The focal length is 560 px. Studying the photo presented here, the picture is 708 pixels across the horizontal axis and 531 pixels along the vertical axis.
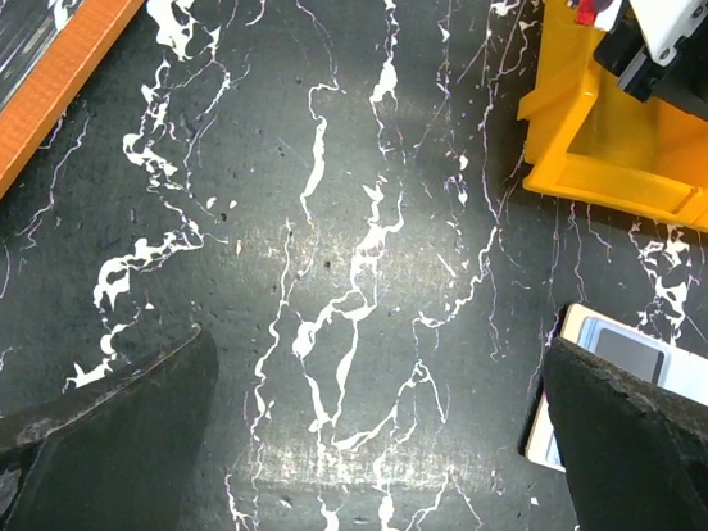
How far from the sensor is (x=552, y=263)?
0.356m

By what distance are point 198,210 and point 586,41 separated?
0.744 feet

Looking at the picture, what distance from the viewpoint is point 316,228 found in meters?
0.324

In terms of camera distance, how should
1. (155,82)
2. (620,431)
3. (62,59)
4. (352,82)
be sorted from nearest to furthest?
1. (620,431)
2. (62,59)
3. (155,82)
4. (352,82)

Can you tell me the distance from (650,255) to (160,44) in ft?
1.111

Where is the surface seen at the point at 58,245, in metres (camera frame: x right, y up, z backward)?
(-0.152, 0.010, -0.295)

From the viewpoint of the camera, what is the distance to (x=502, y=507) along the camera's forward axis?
33.4cm

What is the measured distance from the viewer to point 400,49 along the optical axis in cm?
34.5

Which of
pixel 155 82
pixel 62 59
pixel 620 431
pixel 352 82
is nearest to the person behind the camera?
pixel 620 431

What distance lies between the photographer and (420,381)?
0.330 metres

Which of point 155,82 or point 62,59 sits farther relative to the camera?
point 155,82

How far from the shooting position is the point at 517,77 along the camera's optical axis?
36.2 cm

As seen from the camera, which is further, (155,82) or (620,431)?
(155,82)

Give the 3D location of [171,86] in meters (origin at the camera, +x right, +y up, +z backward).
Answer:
(-0.100, 0.098, -0.314)

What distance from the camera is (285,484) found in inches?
12.13

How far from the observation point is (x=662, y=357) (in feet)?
1.166

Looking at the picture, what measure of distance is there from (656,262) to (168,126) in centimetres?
32.6

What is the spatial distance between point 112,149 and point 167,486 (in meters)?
0.233

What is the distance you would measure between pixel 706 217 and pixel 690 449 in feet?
1.052

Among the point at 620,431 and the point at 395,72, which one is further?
the point at 395,72

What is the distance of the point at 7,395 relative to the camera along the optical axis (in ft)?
0.930

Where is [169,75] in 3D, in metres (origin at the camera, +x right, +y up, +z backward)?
(-0.101, 0.105, -0.314)

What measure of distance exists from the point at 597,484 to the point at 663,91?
0.230 metres
